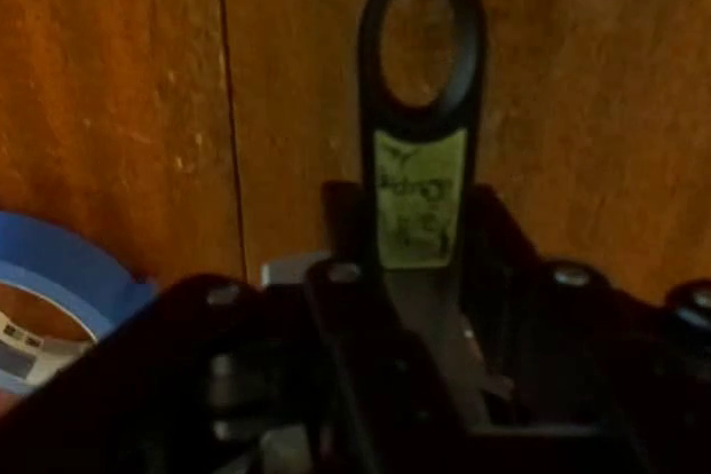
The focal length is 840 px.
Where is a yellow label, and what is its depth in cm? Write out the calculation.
Location: (421, 167)
Opposite edges: (376, 200), (459, 199)
Span in pixels = sqrt((459 - 376)**2 + (200 - 199)**2) = 83 px
Actual span ~ 1.5 cm
Depth = focal length * actual span / span in pixels = 840 * 1.5 / 83 = 15.2 cm
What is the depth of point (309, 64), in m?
0.259
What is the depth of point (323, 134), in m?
0.276
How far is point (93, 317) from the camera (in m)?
0.340
